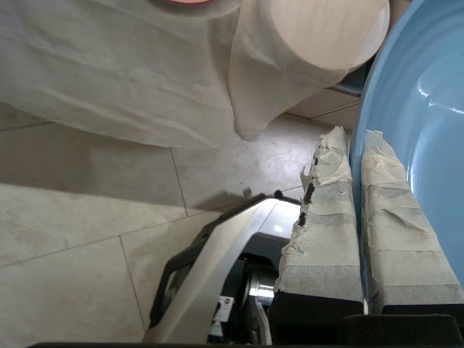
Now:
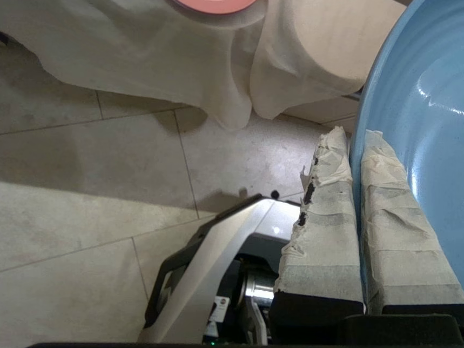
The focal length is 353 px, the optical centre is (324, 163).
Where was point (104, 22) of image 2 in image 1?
[74, 15]
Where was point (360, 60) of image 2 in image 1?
[342, 51]
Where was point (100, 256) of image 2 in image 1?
[88, 255]
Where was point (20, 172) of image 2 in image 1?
[4, 171]
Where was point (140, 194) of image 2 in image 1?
[127, 192]
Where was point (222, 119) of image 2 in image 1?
[204, 114]
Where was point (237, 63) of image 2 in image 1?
[215, 55]
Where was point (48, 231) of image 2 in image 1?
[34, 230]
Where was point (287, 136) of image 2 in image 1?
[277, 131]
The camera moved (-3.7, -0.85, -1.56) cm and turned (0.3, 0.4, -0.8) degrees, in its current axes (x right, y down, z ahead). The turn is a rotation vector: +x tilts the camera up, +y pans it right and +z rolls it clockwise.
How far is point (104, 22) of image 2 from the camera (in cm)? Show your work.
Same point in image 1: (74, 15)
Lens distortion: small
Without the rotation = (74, 15) rotated by (-0.3, -0.4, 0.8) degrees = (73, 13)
Parallax in x = 73 - 104 = -31 px
Pixels from centre = 73 - 324 = -251 px
Depth = (focal length · move right - pixels from centre · move ahead) / parallax = (353 · (-3.7) - (-251) · (-1.56)) / (-31) = (-1306.1 - 391.56) / (-31) = -1697.66 / (-31) = 54.8 cm
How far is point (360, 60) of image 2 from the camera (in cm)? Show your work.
Same point in image 1: (342, 51)
Lens distortion: small
Without the rotation = (342, 51) rotated by (-0.3, -0.4, 0.8) degrees = (341, 53)
Parallax in x = 341 - 360 = -19 px
Pixels from centre = 341 - 324 = 17 px
Depth = (focal length · move right - pixels from centre · move ahead) / parallax = (353 · (-3.7) - 17 · (-1.56)) / (-19) = (-1306.1 - (-26.52)) / (-19) = -1279.58 / (-19) = 67.3 cm
